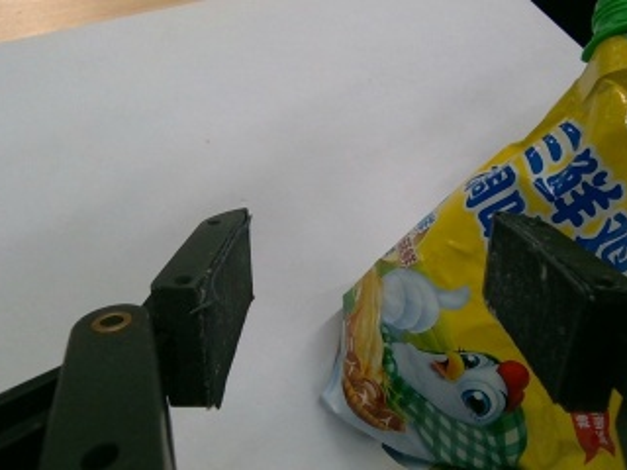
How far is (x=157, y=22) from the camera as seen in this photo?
0.312 metres

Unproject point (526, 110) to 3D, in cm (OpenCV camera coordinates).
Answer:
(21.0, -12.3, 41.0)

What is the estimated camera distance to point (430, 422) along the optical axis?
6.69 inches

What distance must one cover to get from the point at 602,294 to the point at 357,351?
0.440ft

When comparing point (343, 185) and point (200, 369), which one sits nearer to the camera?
point (200, 369)

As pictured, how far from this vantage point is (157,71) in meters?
0.290

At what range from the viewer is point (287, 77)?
0.326 meters

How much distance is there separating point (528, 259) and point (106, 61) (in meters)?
0.290

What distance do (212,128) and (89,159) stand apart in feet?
0.251

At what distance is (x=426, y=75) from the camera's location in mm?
385

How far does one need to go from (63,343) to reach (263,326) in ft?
0.303

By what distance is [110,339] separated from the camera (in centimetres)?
6.7

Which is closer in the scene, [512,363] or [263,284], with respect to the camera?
[512,363]

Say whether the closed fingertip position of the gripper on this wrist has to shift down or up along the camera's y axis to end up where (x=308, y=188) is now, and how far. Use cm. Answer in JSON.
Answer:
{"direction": "up", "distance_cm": 3.2}

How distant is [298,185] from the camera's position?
280mm

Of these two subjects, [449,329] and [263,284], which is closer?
[449,329]

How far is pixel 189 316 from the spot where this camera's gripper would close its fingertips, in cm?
5.3

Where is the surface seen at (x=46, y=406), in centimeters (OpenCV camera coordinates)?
(-4.1, 2.6, 6.6)

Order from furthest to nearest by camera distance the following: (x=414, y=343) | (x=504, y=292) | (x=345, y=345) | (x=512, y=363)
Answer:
(x=345, y=345) > (x=414, y=343) > (x=512, y=363) > (x=504, y=292)

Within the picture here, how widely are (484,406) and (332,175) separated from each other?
18.5cm

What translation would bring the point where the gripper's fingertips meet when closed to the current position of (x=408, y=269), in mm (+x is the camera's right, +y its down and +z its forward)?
(26, 12, 63)

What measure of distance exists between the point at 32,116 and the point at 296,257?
0.559ft

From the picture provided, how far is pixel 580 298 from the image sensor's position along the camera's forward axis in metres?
0.069

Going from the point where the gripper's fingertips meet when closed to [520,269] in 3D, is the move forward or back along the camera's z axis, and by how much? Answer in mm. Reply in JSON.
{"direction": "back", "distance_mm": 22}

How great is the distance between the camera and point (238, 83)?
0.308m

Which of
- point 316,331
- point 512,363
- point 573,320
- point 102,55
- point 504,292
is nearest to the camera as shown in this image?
point 573,320

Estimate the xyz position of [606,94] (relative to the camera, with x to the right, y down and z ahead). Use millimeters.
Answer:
(94, -45, 132)
